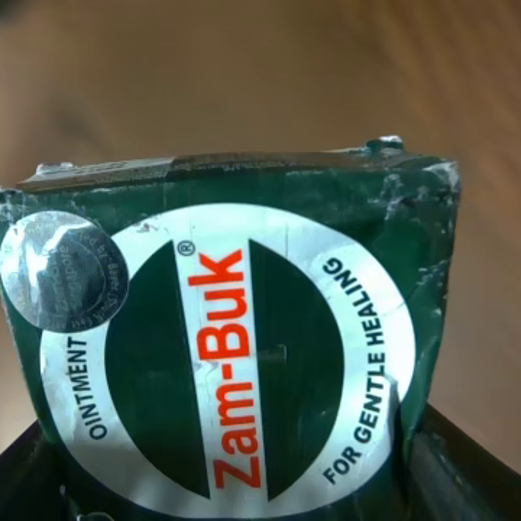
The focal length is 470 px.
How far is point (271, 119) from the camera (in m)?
0.291
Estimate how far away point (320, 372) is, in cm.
6.7
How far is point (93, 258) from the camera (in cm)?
6.4
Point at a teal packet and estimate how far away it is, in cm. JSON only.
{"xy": [223, 280], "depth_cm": 6.4}
